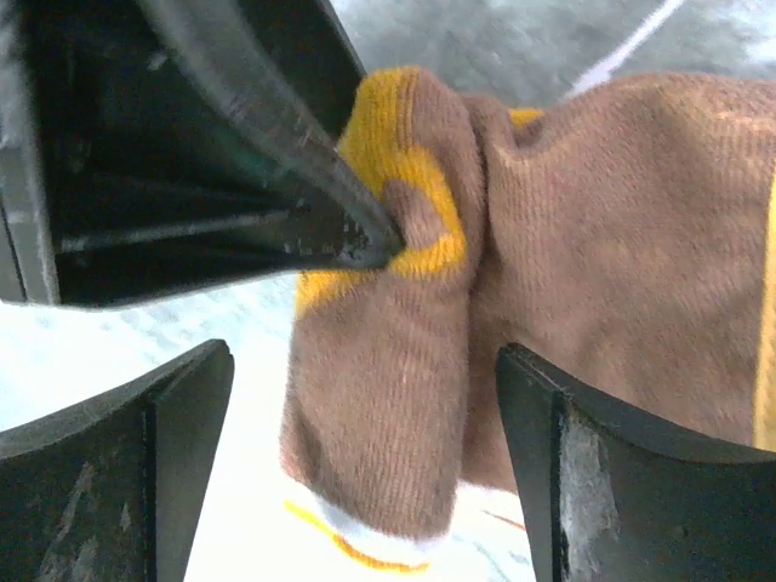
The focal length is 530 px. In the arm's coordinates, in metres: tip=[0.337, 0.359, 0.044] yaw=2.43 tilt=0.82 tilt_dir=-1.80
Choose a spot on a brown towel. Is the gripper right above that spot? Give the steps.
Brown towel: pixel (643, 223)
Going straight down, the gripper lands at: (362, 354)
Offset right in the image ≈ 0.069 m
Offset up in the image ≈ 0.038 m
Image right, in the arm's axes = (cos(yaw), sin(yaw)) = (cos(2.43), sin(2.43)) = (-0.757, 0.653)
Image up, in the arm's axes = (-sin(yaw), cos(yaw)) = (-0.653, -0.757)
Move = offset right * image right + offset up * image up = 0.069 * (-0.757, 0.653) + 0.038 * (-0.653, -0.757) = (-0.077, 0.016) m
Target = tip + move = (0.337, 0.359) + (-0.077, 0.016) = (0.260, 0.375) m
Length of the move = sqrt((-0.077)^2 + 0.016^2) = 0.079 m
Lined up (within 0.02 m)? 0.079 >= 0.02, so no
